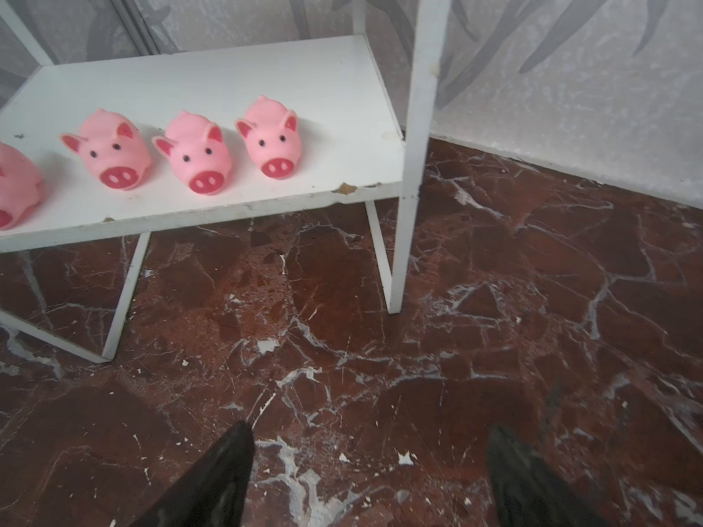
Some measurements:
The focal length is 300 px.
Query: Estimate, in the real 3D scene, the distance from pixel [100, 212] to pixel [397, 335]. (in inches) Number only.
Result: 9.5
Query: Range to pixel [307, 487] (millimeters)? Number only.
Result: 233
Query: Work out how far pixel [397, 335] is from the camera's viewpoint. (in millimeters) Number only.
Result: 293
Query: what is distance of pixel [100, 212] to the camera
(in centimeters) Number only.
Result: 17.5
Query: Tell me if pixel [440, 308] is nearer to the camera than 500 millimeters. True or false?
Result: true
